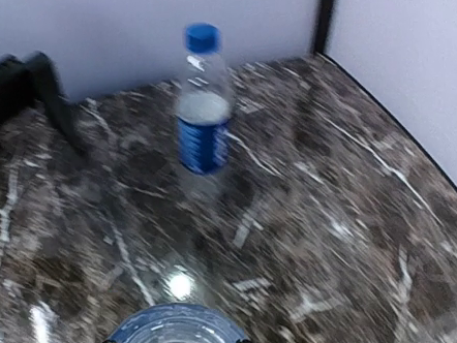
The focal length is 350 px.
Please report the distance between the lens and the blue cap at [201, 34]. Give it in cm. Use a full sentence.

Seen from the camera, the blue cap at [201, 34] lies at a depth of 30.1 centimetres.

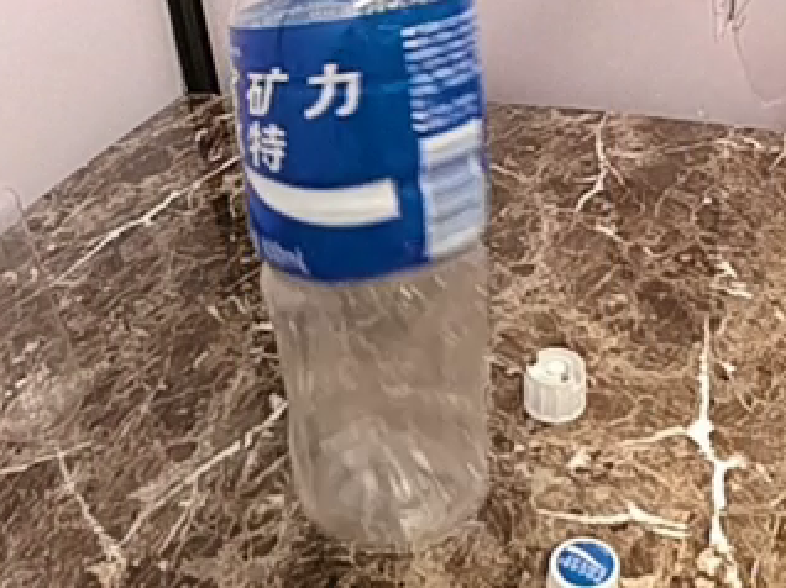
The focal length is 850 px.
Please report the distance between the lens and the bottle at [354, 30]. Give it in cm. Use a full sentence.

Seen from the camera, the bottle at [354, 30] lies at a depth of 16.5 centimetres.

